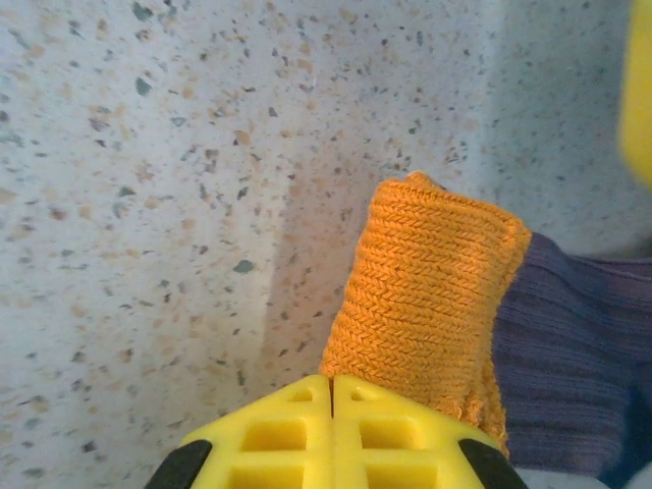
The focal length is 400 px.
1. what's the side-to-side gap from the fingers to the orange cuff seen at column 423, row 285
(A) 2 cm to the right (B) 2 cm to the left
A
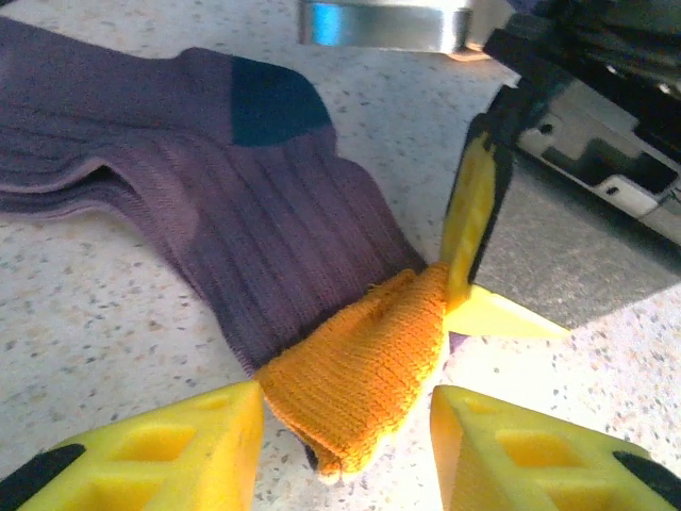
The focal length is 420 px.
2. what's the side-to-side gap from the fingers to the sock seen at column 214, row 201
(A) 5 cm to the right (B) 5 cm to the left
B
